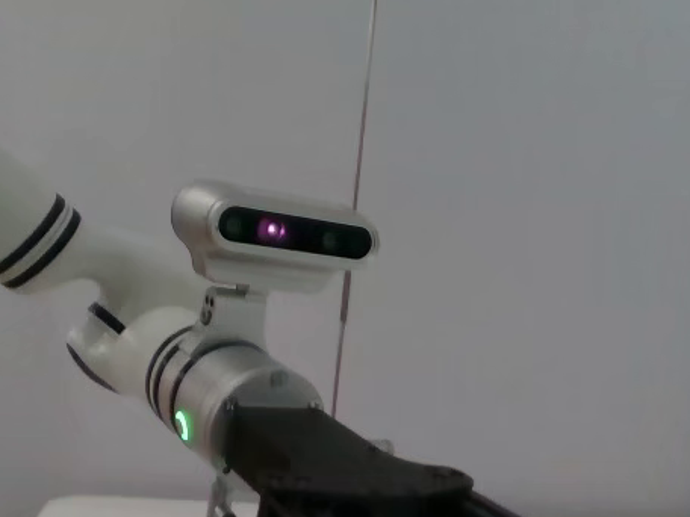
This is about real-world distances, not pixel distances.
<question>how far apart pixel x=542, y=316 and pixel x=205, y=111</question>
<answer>31.8 cm</answer>
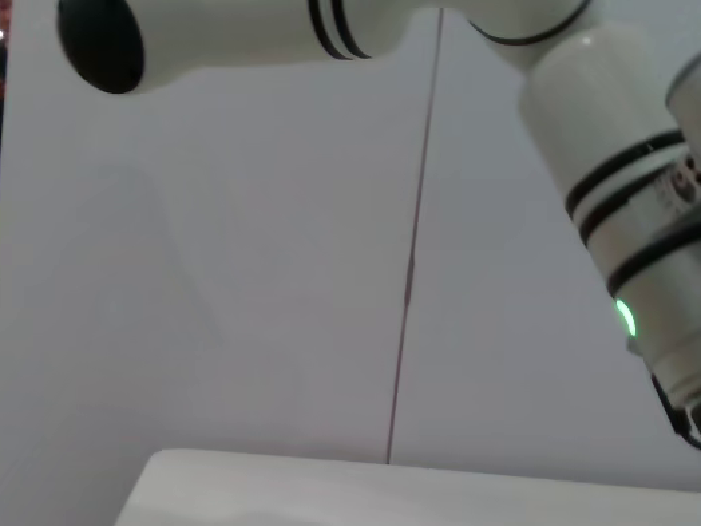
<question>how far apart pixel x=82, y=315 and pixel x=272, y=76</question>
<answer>27.2 cm</answer>
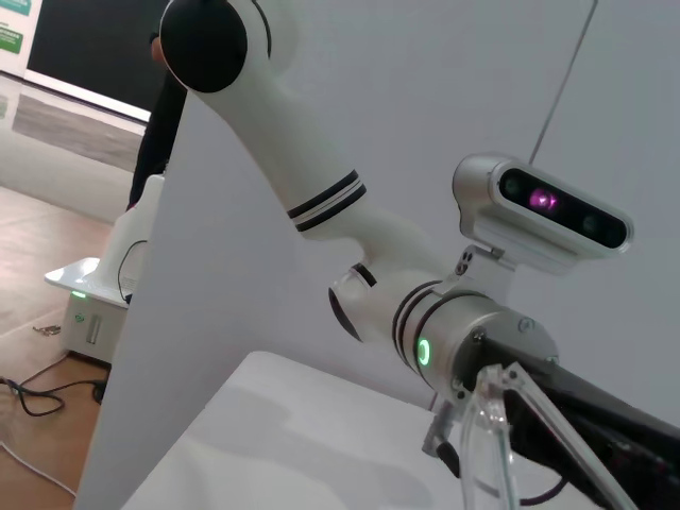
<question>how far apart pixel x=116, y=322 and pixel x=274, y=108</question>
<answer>153.8 cm</answer>
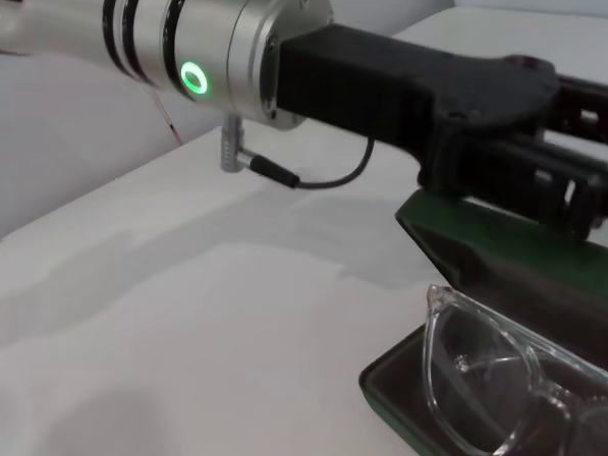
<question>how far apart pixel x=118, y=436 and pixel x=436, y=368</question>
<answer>17.4 cm</answer>
